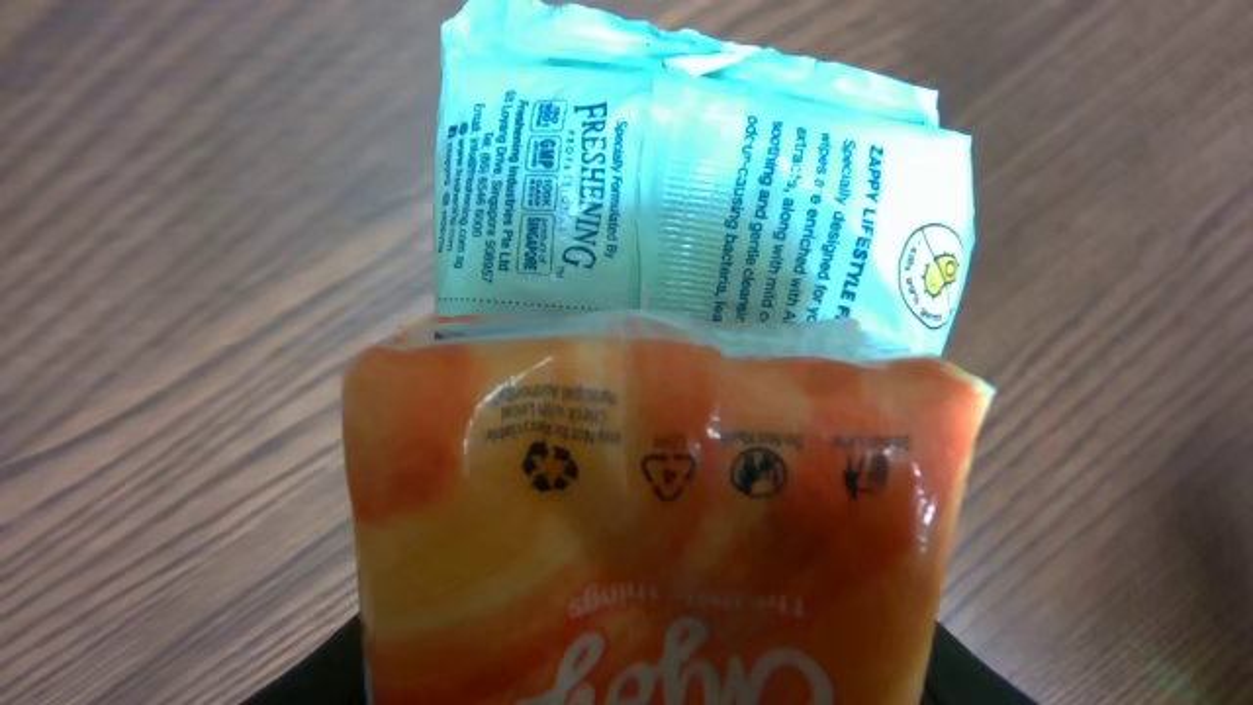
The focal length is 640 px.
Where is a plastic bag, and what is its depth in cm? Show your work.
Location: (658, 498)
Edge pixels: (353, 509), (956, 509)
Apparent size = 956 - 353 = 603 px
True size ≈ 5.6 cm
Distance = focal length × true size / apparent size = 640 × 5.6 / 603 = 5.9 cm
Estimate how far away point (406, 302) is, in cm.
19.9
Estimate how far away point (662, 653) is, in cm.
6.1
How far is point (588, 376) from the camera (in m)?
0.06
